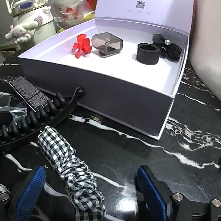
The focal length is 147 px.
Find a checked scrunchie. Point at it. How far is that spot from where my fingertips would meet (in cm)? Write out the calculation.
Where the fingertips would meet: pixel (92, 167), depth ~ 12.9 cm
Checked scrunchie: pixel (75, 168), depth ~ 10.4 cm
Forward = object depth - fingertip depth = 10.4 - 12.9 = -2.5 cm
Right of the fingertips ~ -1.3 cm
Down from the fingertips ~ -0.6 cm
Distance = sqrt(forward**2 + right**2 + down**2) = sqrt((-2.5)**2 + (-1.3)**2 + (-0.6)**2) = 2.9 cm
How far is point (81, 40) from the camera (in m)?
0.246
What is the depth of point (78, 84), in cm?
15.9
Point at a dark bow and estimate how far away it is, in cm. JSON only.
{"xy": [167, 43], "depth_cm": 21.4}
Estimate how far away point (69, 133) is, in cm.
16.5
